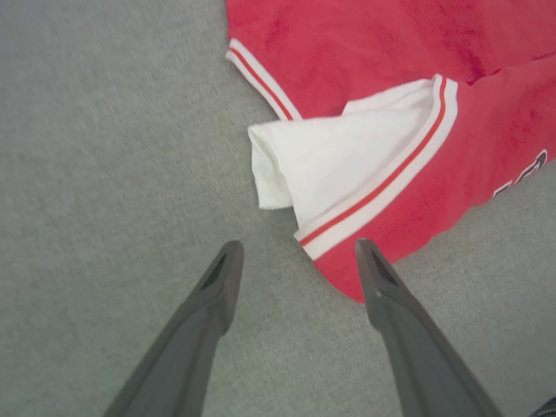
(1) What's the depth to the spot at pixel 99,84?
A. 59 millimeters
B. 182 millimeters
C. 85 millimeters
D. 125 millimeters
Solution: B
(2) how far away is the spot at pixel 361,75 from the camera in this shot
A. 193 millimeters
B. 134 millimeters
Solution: A
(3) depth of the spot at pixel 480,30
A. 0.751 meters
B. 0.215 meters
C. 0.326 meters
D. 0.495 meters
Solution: B
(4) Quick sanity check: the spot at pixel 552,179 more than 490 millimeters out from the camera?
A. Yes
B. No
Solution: B
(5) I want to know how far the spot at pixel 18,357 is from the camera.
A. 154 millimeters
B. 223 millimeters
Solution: A
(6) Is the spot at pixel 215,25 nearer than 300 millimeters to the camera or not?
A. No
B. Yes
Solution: B
